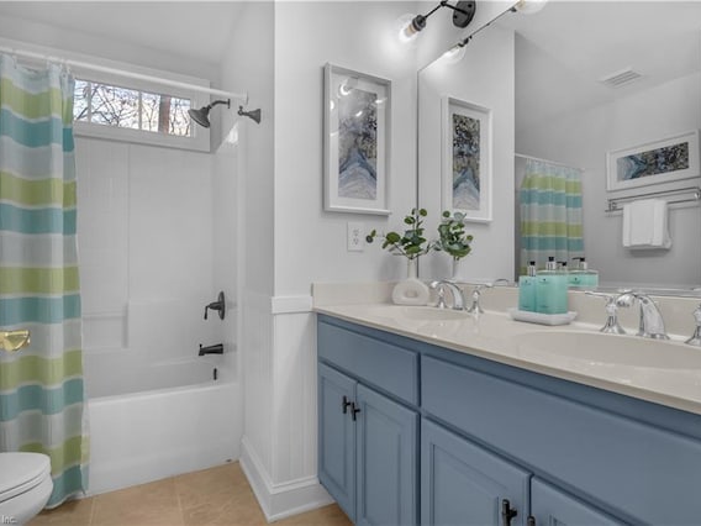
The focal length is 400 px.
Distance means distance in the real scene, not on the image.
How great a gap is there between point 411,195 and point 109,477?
1.96 m

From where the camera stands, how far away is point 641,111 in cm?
112

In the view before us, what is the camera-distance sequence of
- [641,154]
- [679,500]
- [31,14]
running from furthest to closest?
[31,14] > [641,154] > [679,500]

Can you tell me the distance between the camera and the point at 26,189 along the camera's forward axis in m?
1.82

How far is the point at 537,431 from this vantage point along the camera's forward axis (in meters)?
0.76

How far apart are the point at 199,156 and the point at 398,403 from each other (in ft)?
7.95

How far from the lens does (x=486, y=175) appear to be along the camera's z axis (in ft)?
5.56

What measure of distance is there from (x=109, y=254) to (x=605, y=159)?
2.78 metres

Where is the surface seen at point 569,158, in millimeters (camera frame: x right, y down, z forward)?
(739, -351, 1312)

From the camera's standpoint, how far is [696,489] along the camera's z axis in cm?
53

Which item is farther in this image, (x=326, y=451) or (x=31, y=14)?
(x=31, y=14)

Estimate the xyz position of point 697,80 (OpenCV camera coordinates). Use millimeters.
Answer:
(908, -475, 1003)

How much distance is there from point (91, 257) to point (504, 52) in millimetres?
2621

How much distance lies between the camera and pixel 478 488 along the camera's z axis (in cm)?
90

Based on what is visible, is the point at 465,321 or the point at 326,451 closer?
the point at 465,321

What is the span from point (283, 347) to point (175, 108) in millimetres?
2110

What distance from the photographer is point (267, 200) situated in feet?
5.87

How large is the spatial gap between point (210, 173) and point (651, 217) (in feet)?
8.80

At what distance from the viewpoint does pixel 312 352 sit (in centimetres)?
177

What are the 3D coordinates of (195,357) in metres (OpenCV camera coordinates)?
(-1.07, 0.66, 2.83)

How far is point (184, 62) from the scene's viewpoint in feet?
9.13

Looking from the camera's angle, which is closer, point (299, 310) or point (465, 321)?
point (465, 321)

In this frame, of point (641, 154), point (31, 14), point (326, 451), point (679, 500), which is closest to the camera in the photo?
point (679, 500)
